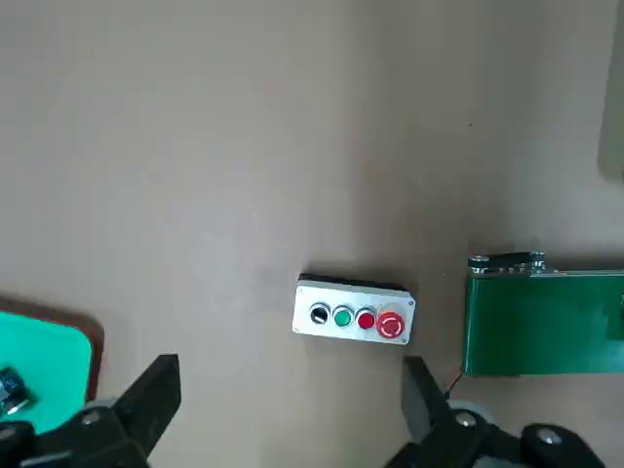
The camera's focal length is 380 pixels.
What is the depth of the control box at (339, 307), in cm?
53.5
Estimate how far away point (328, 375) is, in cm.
63.1
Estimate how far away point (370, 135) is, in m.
0.56
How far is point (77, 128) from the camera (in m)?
0.55
